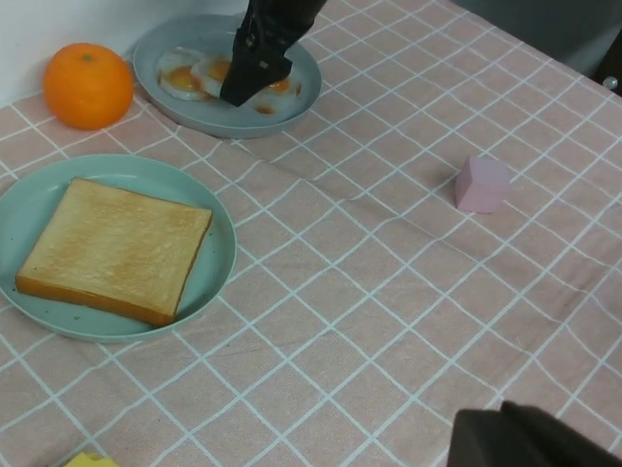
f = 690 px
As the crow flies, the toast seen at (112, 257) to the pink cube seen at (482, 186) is 0.344m.
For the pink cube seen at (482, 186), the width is 0.049m.
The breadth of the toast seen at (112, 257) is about 0.118m.
